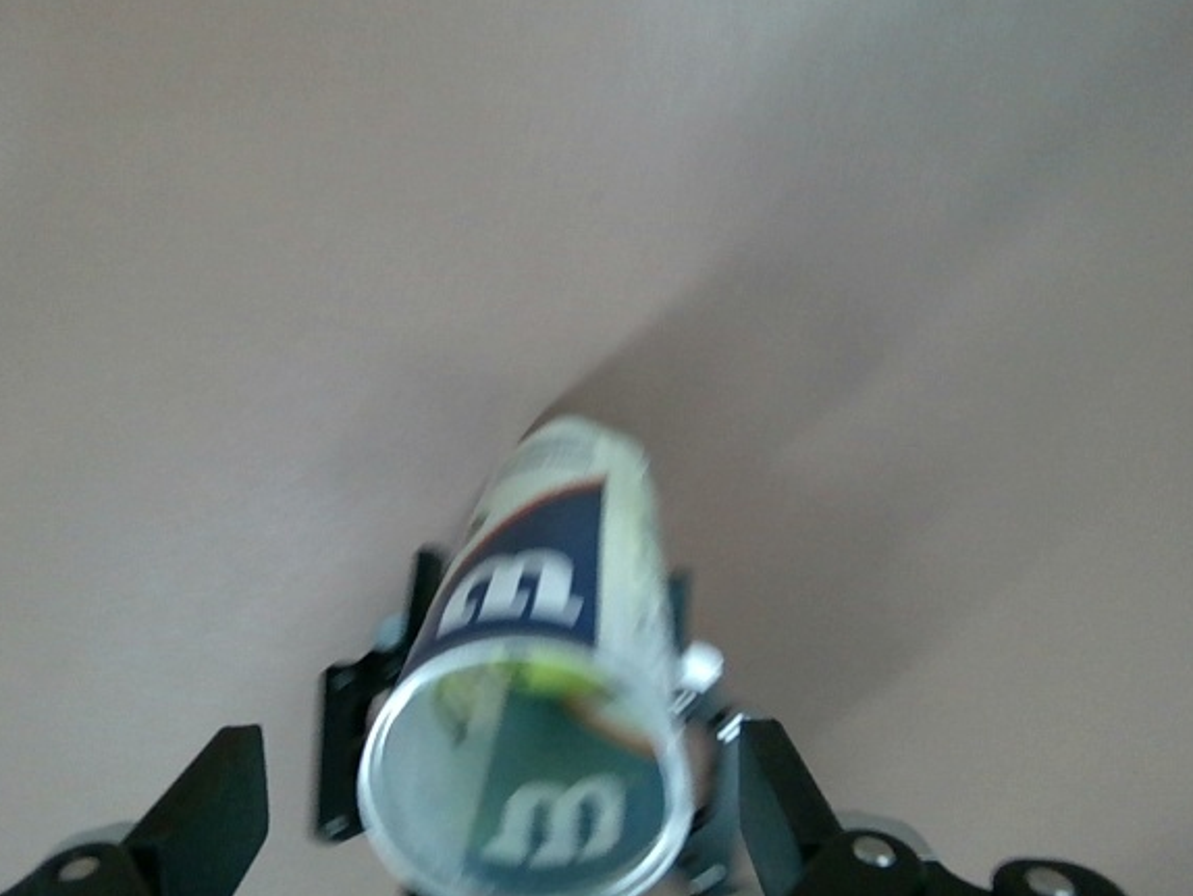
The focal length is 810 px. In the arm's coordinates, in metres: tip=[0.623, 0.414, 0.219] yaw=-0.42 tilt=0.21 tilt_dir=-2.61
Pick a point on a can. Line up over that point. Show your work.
Can: pixel (528, 774)
Where the gripper would land: (583, 444)
Error right in the image: about 0.002 m
Error up in the image: about -0.029 m
Image right, in the arm's axes = (cos(yaw), sin(yaw)) = (cos(-0.42), sin(-0.42)) = (0.913, -0.408)
Image up, in the arm's axes = (-sin(yaw), cos(yaw)) = (0.408, 0.913)
Move = error right * image right + error up * image up = 0.002 * (0.913, -0.408) + (-0.029) * (0.408, 0.913) = (-0.010, -0.027) m
Goal = tip + move = (0.623, 0.414) + (-0.010, -0.027) = (0.613, 0.387) m
Length of the move = sqrt((-0.010)^2 + (-0.027)^2) = 0.029 m
Lined up already (within 0.02 m)? 0.029 >= 0.02, so no
